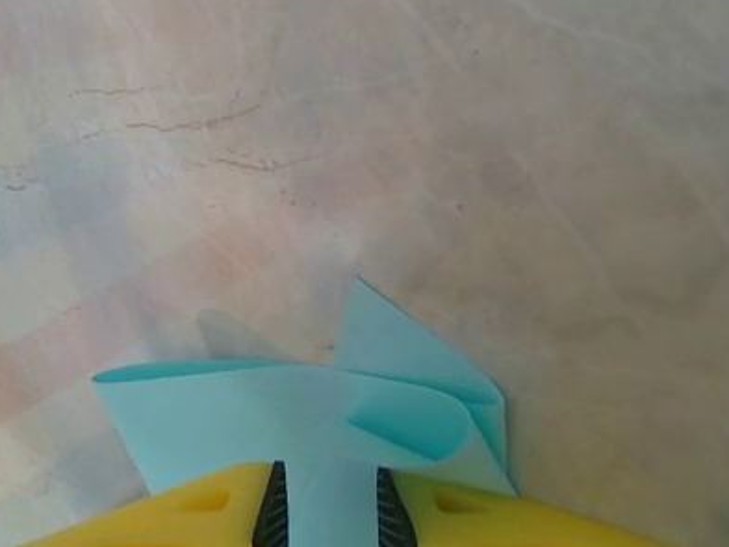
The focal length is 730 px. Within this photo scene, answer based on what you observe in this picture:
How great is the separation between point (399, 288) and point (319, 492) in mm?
41

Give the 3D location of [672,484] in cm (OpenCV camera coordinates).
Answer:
(2.7, 1.9, 6.7)

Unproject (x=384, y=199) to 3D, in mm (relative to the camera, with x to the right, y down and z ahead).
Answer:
(2, -8, 74)

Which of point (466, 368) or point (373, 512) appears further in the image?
point (373, 512)

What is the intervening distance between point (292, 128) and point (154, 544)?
4.4cm

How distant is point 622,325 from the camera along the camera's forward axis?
0.206ft

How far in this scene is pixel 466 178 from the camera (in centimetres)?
6.6

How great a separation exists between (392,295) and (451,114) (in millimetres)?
23

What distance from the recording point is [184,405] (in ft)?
0.385

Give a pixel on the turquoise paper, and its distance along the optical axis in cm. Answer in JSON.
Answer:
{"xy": [297, 418], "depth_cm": 9.9}

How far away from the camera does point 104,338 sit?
137 millimetres

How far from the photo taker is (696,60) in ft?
0.162

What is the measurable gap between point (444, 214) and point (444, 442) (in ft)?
0.087

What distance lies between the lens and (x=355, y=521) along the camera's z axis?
103 millimetres

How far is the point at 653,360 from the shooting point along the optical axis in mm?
62

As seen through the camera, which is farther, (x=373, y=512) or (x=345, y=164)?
(x=373, y=512)

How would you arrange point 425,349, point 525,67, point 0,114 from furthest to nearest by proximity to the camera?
1. point 0,114
2. point 425,349
3. point 525,67

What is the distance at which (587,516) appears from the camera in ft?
0.246
